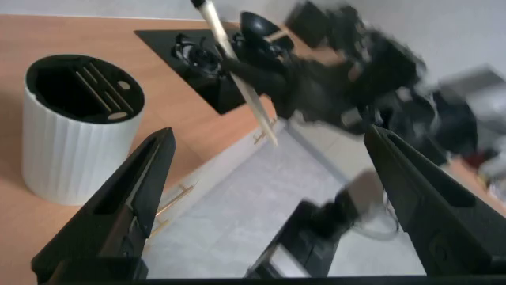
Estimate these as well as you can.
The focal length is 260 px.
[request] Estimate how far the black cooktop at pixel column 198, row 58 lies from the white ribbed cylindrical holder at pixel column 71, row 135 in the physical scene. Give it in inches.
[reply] about 27.9 inches
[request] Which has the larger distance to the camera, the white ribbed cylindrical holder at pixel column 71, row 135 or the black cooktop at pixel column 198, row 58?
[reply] the black cooktop
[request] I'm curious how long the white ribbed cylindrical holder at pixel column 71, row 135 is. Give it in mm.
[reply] about 232 millimetres
